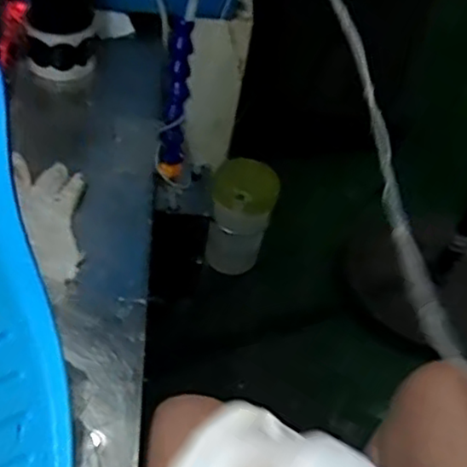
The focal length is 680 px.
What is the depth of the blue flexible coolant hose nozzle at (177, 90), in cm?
72.1
